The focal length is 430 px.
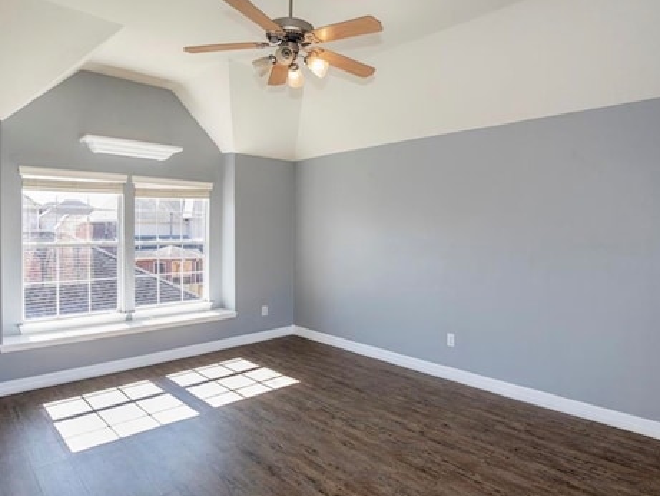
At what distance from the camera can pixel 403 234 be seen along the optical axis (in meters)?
4.61

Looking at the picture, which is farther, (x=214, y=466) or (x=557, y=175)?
(x=557, y=175)

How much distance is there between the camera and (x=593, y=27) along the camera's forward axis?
270cm

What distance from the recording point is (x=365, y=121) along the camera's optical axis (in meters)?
4.58

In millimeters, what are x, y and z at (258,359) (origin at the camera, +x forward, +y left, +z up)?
(4894, 781, -1226)

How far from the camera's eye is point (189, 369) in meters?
4.57

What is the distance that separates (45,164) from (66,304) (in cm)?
139

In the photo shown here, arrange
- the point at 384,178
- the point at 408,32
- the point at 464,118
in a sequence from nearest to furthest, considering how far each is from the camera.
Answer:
the point at 408,32 → the point at 464,118 → the point at 384,178

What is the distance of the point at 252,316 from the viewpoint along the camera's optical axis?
18.2ft

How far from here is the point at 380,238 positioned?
15.9ft

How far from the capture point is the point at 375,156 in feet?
15.9

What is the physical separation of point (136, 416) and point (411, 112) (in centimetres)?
356

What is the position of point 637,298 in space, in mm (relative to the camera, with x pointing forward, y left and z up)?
(3028, -2258, -370)

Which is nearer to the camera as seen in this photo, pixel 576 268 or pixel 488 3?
pixel 488 3

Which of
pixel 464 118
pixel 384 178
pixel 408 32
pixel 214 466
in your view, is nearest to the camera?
pixel 214 466

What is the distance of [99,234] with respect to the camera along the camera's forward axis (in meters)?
4.66

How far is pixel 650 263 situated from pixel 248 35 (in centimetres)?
349

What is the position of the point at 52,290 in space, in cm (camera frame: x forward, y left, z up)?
(441, 271, -40)

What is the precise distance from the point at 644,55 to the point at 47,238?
5.24 metres

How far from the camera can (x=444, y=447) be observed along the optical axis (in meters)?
2.94

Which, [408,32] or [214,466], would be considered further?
[408,32]

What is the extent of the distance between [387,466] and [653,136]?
2.91 metres

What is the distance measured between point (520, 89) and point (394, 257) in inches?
83.2
